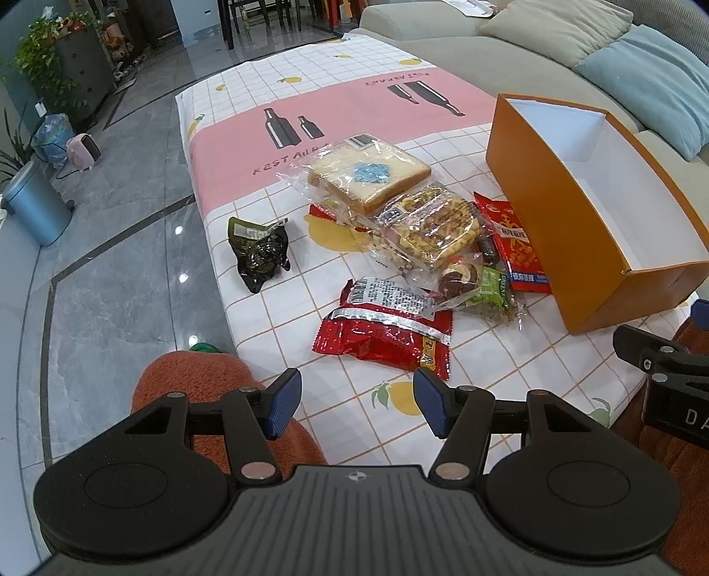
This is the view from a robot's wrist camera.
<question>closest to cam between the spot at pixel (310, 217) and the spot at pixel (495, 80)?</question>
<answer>The spot at pixel (310, 217).</answer>
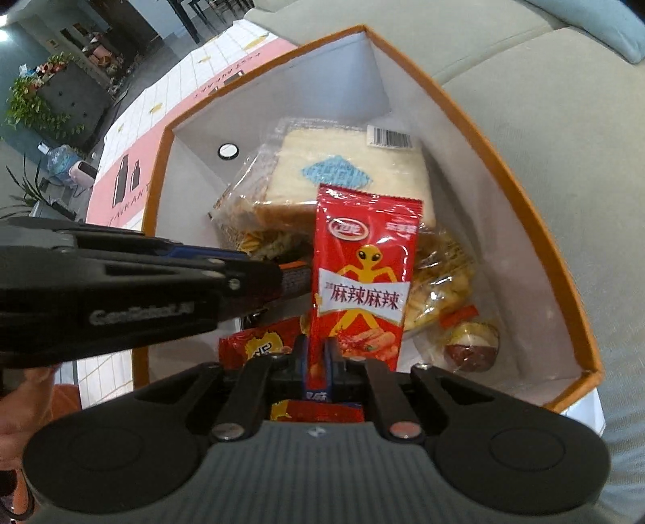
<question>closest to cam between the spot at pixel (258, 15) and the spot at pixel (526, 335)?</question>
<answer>The spot at pixel (526, 335).</answer>
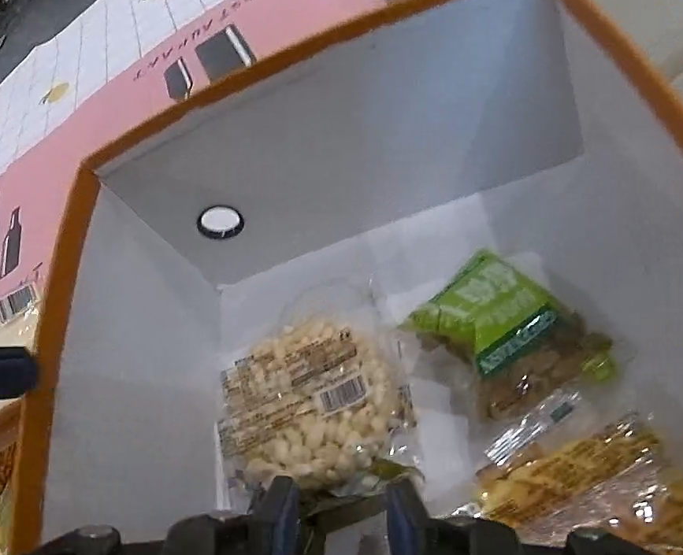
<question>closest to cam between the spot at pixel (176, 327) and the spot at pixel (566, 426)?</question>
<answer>The spot at pixel (566, 426).</answer>
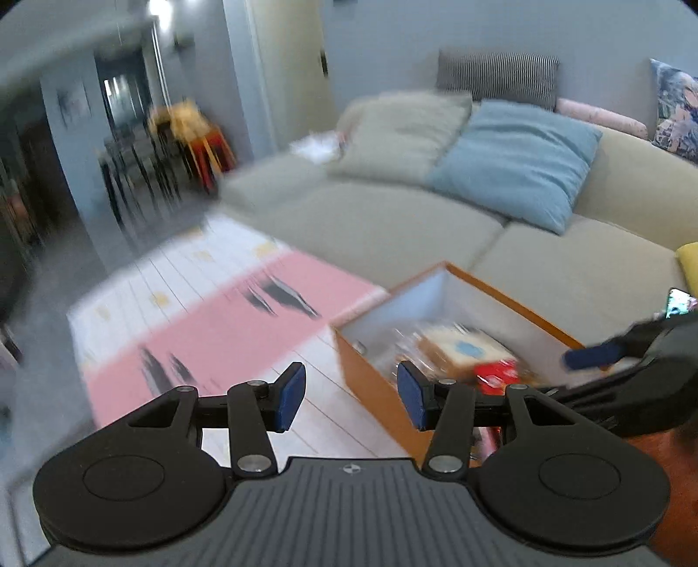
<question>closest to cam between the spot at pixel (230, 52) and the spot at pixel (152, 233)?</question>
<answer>The spot at pixel (230, 52).</answer>
